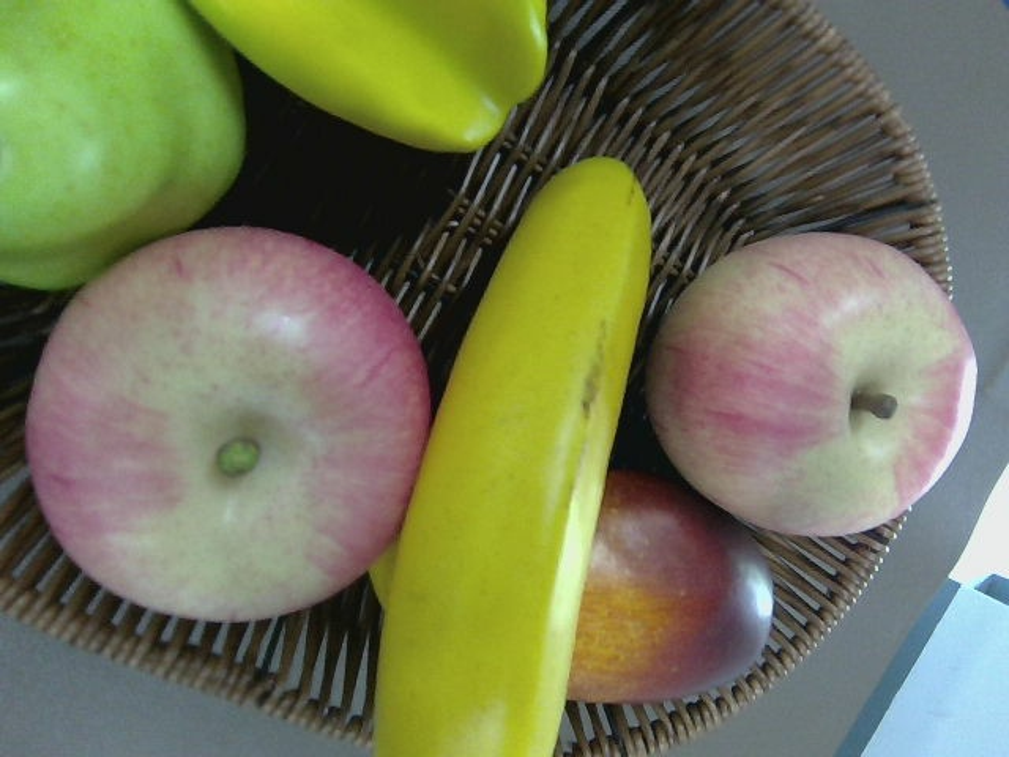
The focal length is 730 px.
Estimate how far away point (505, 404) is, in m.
0.15
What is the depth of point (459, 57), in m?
0.16
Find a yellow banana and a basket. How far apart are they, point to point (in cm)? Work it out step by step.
Yellow banana: pixel (495, 540), depth ≈ 13.9 cm
Basket: pixel (754, 126), depth ≈ 21.7 cm
Offset in the image plane ≈ 13.0 cm
Depth offset = 21.7 − 13.9 = 7.8 cm
Distance = √(offset in the image plane² + depth offset²) = √(13.0² + 7.8²) = 15.2 cm
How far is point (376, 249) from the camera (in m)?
0.21
